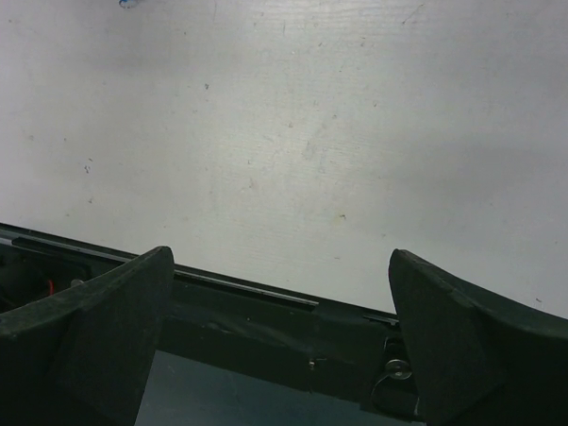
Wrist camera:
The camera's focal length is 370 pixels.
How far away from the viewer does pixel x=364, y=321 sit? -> about 43.1 centimeters
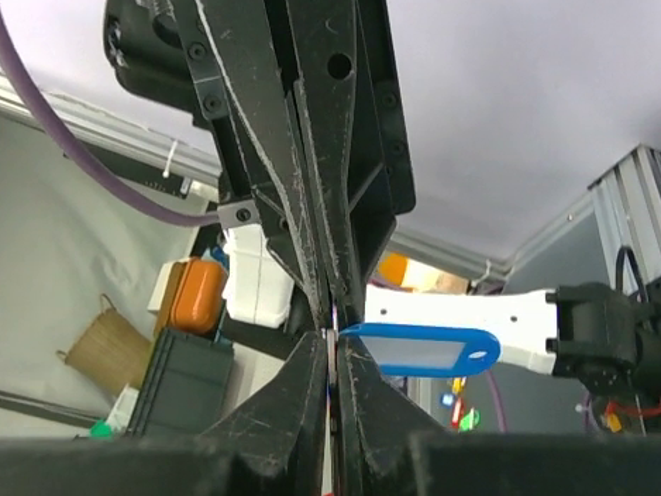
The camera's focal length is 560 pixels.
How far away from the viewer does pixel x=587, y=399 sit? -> about 61.5 centimeters
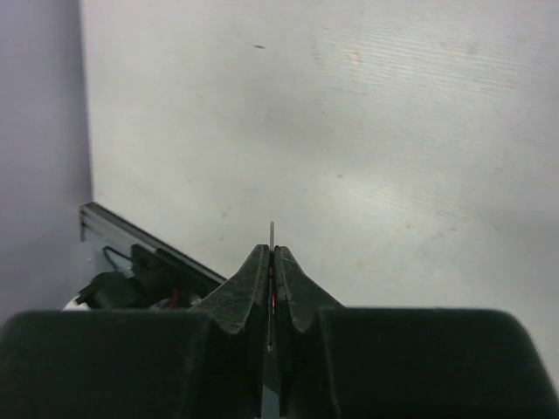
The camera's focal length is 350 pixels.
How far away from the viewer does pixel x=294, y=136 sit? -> about 42.1 centimeters
